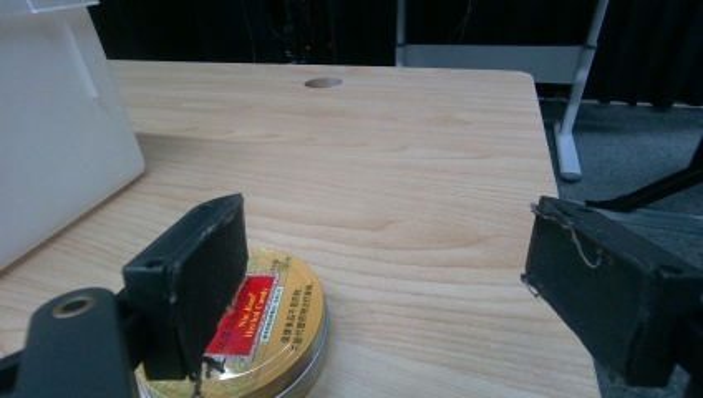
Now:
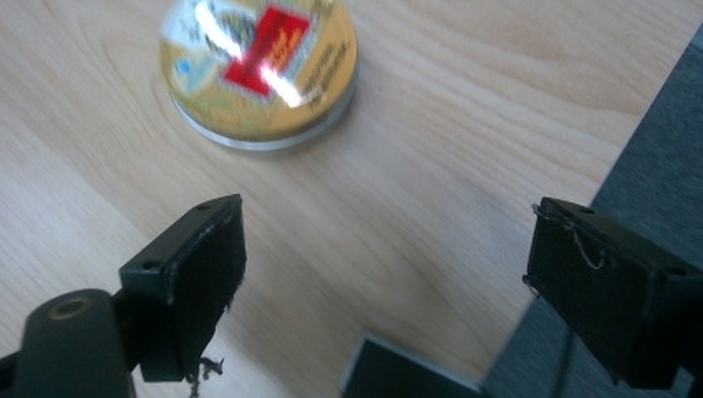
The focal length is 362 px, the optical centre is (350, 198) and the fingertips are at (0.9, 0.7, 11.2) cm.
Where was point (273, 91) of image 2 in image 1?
[253, 346]
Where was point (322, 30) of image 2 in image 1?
[285, 280]
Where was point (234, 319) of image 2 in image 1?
out of view
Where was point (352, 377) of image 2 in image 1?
out of view
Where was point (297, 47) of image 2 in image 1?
[267, 301]
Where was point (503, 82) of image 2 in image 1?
[450, 272]
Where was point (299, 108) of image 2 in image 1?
[282, 354]
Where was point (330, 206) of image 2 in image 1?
out of view
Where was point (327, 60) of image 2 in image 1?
[297, 304]
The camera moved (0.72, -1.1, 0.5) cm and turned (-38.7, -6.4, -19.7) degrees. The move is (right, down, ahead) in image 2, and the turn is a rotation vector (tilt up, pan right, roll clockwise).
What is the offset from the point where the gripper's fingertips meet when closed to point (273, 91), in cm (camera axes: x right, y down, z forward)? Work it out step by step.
Same point in image 1: (253, 346)
Lens distortion: small
Corrected for the turn = (253, 346) rotated by (38.7, 6.4, 19.7) degrees = (297, 62)
Parallax in y = 62 - 91 = -29 px
Pixels from centre = 62 - 198 = -136 px
Depth = (focal length * move down - pixels from centre * move ahead) / parallax = (362 * (-1.1) - (-136) * 0.5) / (-29) = (-398.2 - (-68)) / (-29) = -330.2 / (-29) = 11.4 cm
Right of the camera = (x - centre x) * depth / focal length = (273 - 350) * 11.4 / 362 = -2.4 cm
Down from the camera = (y - centre y) * depth / focal length = (91 - 198) * 11.4 / 362 = -3.4 cm
From the fingertips = (right, down, depth) - fingertips = (-2.4, -3.4, 11.4) - (0.9, 0.7, 11.2) = (-3.3, -4.1, 0.2) cm
Would closing now pinch that exact spot? no
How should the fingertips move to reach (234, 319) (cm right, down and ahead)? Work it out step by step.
Same point in image 1: out of view, so can't triangulate
Estimated depth ≈ 12.1 cm
Right of the camera = (x - centre x) * depth / focal length = (234 - 350) * 12.1 / 362 = -3.9 cm
Down from the camera = (y - centre y) * depth / focal length = (319 - 198) * 12.1 / 362 = 4.0 cm
From the fingertips = (right, down, depth) - fingertips = (-3.9, 4.0, 12.1) - (0.9, 0.7, 11.2) = (-4.8, 3.3, 0.9) cm
Would closing now pinch that exact spot? no
